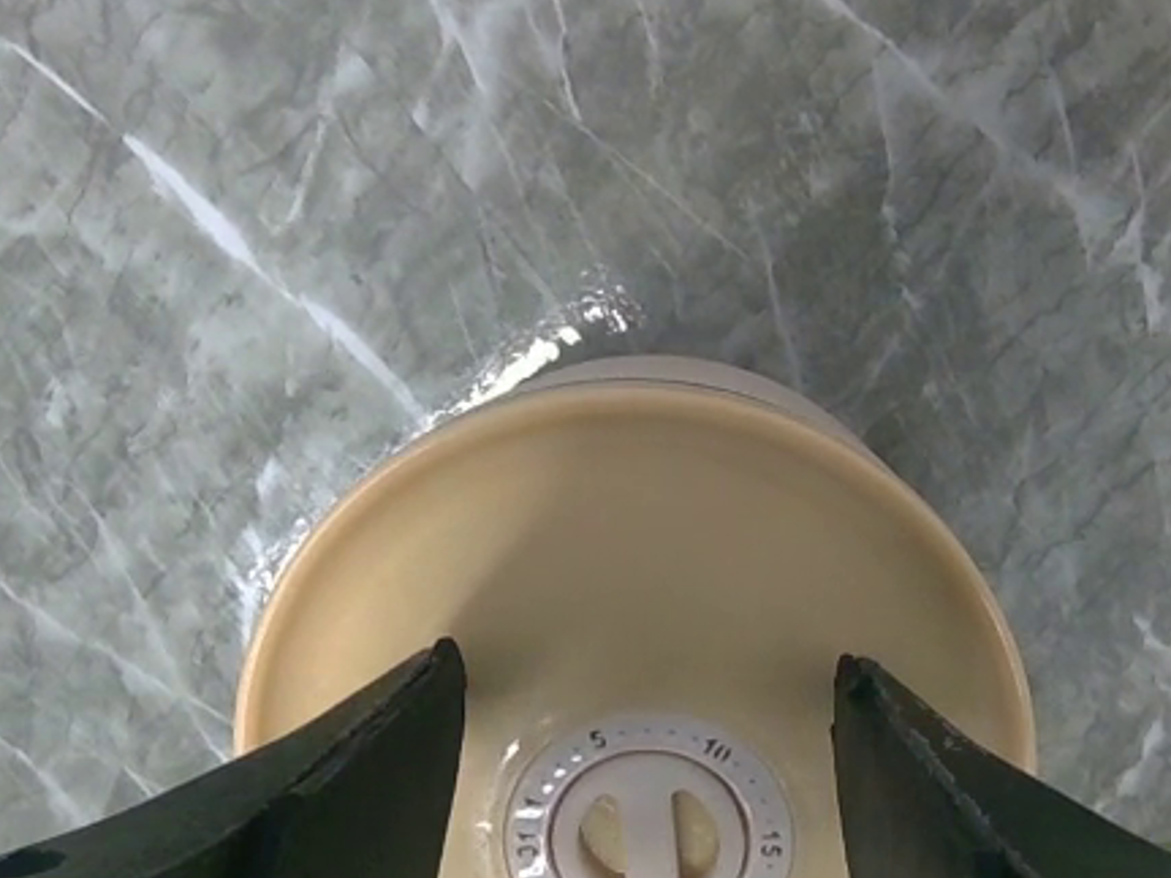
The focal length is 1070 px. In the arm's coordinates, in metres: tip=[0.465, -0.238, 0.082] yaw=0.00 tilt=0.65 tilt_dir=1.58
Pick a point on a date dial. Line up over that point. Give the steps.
Date dial: pixel (642, 844)
Going straight down, the gripper lands at: (648, 671)
Error right in the picture ≈ -0.001 m
Error up in the picture ≈ -0.028 m
Picture right, in the arm's axes = (cos(yaw), sin(yaw)) = (cos(0.00), sin(0.00)) = (1.000, 0.000)
Picture up, in the arm's axes = (-sin(yaw), cos(yaw)) = (0.000, 1.000)
Move = error right × picture right + error up × picture up = -0.001 × (1.000, 0.000) + (-0.028) × (0.000, 1.000) = (-0.001, -0.028) m
Target = tip + move = (0.465, -0.238) + (-0.001, -0.028) = (0.464, -0.266) m
Distance to move = √((-0.001)² + (-0.028)²) = 0.028 m
Lined up to begin with (within 0.02 m)? 0.028 ≥ 0.02, so no
